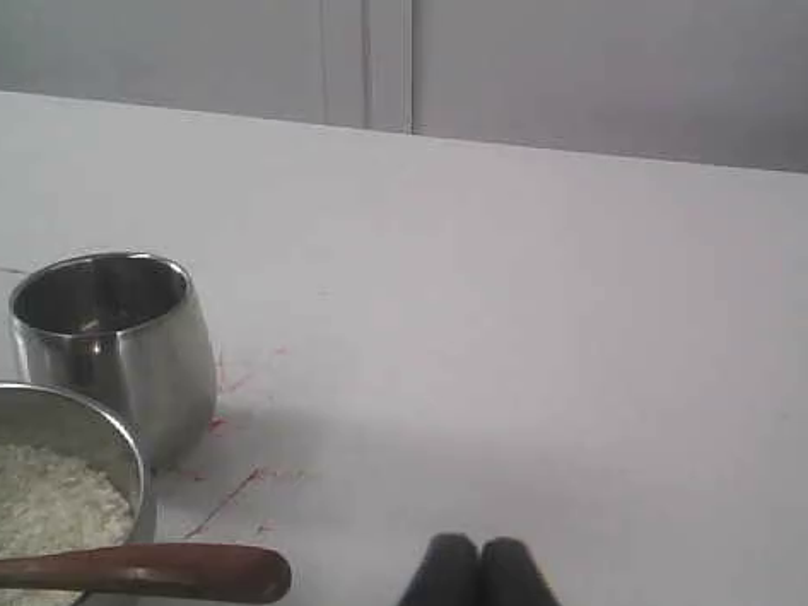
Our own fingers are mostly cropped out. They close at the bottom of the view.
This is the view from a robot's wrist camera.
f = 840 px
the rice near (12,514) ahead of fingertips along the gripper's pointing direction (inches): 6.3
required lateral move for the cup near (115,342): left
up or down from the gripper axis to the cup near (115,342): down
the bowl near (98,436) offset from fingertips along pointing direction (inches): 6.9
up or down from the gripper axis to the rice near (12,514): down
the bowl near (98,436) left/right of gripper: left
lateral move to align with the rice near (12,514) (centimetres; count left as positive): 16.1
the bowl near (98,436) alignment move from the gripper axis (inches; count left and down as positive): [5.3, 2.2]
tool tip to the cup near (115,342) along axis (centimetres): 21.7
